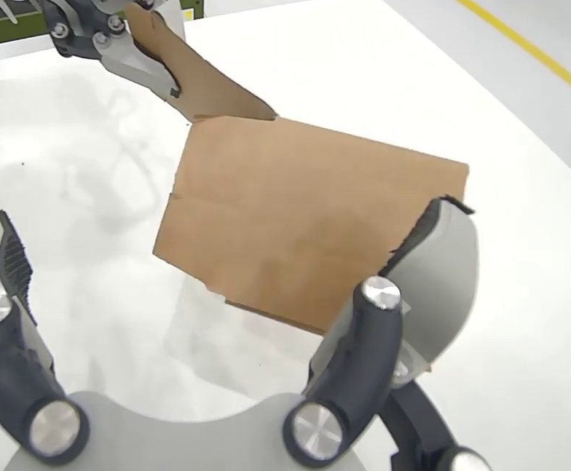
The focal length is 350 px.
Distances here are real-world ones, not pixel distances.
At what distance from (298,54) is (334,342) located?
1.409ft

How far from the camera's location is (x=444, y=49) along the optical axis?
1.68 meters

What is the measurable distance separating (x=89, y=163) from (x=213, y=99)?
0.673 ft

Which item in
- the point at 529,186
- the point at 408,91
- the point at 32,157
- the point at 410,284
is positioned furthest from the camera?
the point at 408,91

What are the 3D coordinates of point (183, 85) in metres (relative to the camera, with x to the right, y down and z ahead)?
(-0.056, -0.083, 0.179)

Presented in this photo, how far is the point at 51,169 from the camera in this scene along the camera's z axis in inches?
11.72

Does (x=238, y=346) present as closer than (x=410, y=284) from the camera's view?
No

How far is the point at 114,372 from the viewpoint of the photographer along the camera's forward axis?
0.770 ft

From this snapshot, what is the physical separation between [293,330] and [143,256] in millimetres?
132

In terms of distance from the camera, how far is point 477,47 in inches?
68.27

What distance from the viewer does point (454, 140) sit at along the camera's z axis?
15.54 inches

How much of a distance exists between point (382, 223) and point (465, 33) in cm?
208.8

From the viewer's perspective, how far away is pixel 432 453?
0.08 m

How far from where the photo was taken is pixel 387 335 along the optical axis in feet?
0.27

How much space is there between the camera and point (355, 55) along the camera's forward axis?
1.467 ft

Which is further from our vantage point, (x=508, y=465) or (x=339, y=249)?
(x=508, y=465)

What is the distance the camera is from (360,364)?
0.08 meters

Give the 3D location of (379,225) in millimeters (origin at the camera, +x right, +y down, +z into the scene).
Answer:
(40, -5, 168)

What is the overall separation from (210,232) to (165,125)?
22.0 centimetres

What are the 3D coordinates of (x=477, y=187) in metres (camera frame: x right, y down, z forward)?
(0.178, -0.046, 0.368)

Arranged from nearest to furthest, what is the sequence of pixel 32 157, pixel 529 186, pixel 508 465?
pixel 508 465 → pixel 32 157 → pixel 529 186

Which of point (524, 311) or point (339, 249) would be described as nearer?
point (339, 249)
